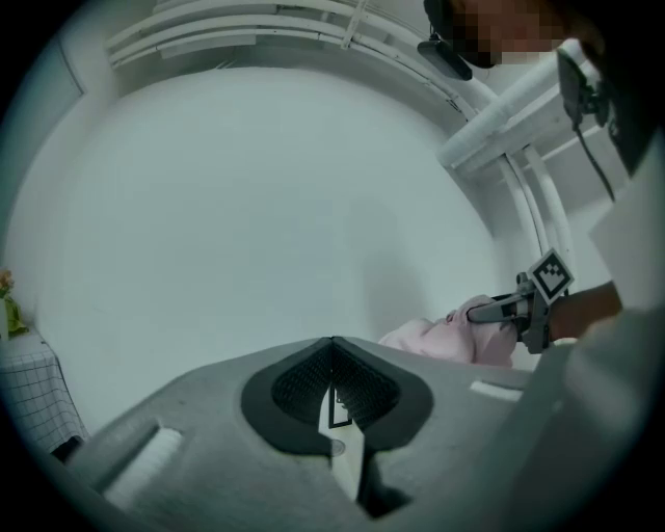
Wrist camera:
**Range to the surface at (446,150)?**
69.0 centimeters

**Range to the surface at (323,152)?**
53.0 centimeters

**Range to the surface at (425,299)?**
56.6 centimeters

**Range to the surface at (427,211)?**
65.7 centimeters

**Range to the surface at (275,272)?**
41.1 centimeters

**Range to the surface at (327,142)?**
54.6 centimeters

